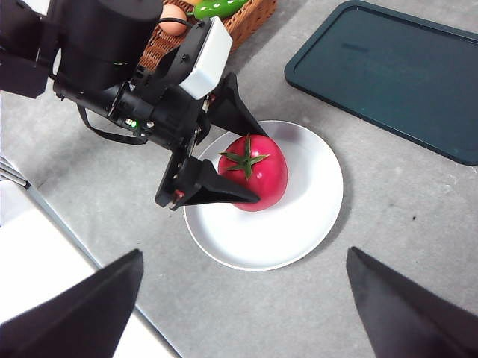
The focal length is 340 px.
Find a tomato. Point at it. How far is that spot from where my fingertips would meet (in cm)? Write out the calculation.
Where the fingertips would meet: pixel (247, 258), depth: about 12.3 cm
Tomato: pixel (258, 174), depth: about 32.8 cm
Ahead = object depth - fingertip depth = 32.8 - 12.3 = 20.5 cm
Right of the fingertips: about 1.3 cm
Down from the fingertips: about -3.3 cm
Total distance = sqrt(ahead^2 + right^2 + down^2) = sqrt(20.5^2 + 1.3^2 + (-3.3)^2) = 20.8 cm
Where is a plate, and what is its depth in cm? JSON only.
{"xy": [313, 201], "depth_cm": 37.3}
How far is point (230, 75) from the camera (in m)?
0.324
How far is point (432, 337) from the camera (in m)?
0.075
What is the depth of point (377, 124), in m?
0.393
